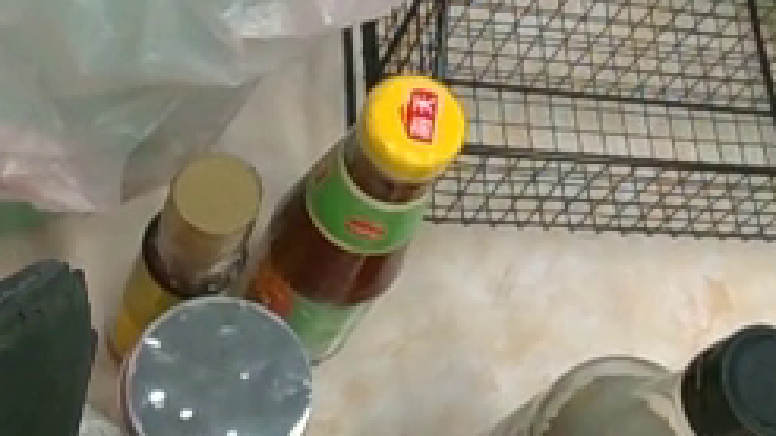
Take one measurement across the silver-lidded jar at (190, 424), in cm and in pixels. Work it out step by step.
Real span ~ 5.4 cm
Endpoints: (126, 432), (308, 412)
Span in pixels = sqrt((308 - 126)**2 + (432 - 412)**2) = 183 px
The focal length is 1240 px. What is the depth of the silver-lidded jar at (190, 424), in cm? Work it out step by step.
Distance = focal length * real span / span in pixels = 1240 * 5.4 / 183 = 36.6 cm
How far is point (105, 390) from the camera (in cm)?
50.3
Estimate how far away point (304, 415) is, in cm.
37.6
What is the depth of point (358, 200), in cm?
40.8
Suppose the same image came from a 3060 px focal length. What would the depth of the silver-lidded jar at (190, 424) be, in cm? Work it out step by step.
Distance = focal length * real span / span in pixels = 3060 * 5.4 / 183 = 90.3 cm
